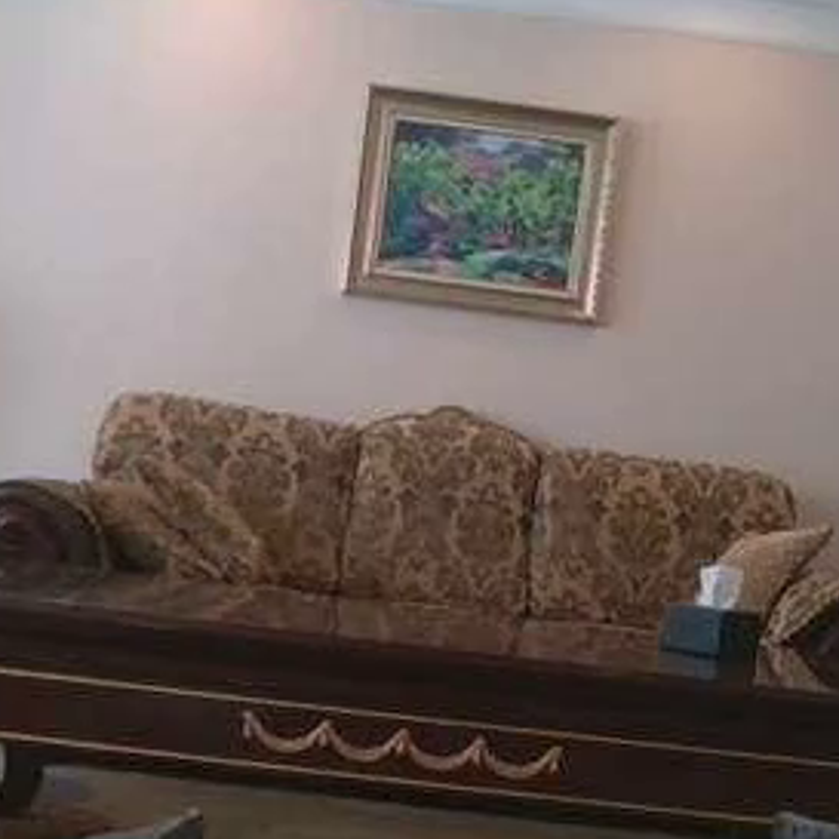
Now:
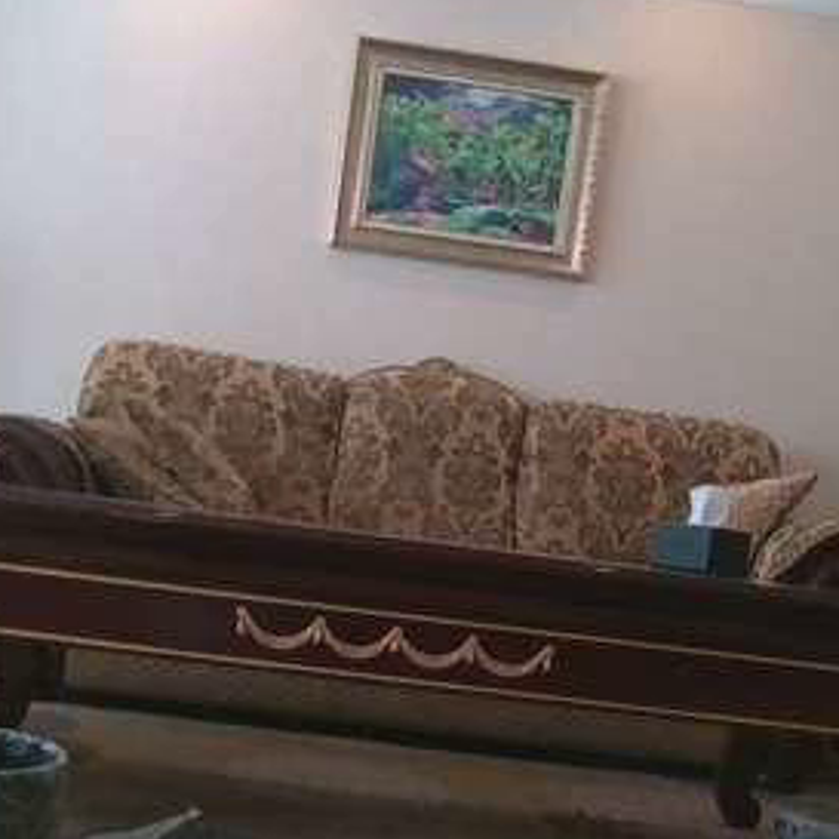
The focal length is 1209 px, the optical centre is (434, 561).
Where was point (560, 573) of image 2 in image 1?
[565, 675]
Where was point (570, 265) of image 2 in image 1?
[583, 310]
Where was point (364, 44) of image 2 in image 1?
[374, 92]
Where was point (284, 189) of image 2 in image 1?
[296, 237]
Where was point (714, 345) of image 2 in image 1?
[729, 389]
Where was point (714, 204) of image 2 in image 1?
[728, 246]
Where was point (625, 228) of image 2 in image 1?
[638, 272]
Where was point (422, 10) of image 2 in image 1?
[433, 56]
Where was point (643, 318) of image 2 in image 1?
[658, 362]
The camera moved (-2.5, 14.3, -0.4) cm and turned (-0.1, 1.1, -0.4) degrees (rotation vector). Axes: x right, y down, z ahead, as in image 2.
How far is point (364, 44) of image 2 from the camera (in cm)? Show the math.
Match in image 1: (374, 92)
Lens distortion: small
Without the rotation = (374, 92) rotated by (0.1, -1.1, 0.4) degrees = (354, 89)
Shift in y = 89 − 44 = 45 px
Pixels from centre = 89 − 561 = -472 px
Depth = (focal length × move down − pixels from centre × move ahead) ÷ shift = (1209 × 14.3 − (-472) × (-0.4)) ÷ 45 = (17288.7 − 188.8) ÷ 45 = 17099.9 ÷ 45 = 380.0 cm
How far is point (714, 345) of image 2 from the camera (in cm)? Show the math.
Match in image 1: (729, 389)
Lens distortion: small
Without the rotation = (729, 389) rotated by (0.1, -1.1, 0.4) degrees = (706, 390)
Shift in y = 390 − 345 = 45 px
Pixels from centre = 390 − 561 = -171 px
Depth = (focal length × move down − pixels from centre × move ahead) ÷ shift = (1209 × 14.3 − (-171) × (-0.4)) ÷ 45 = (17288.7 − 68.4) ÷ 45 = 17220.3 ÷ 45 = 382.7 cm
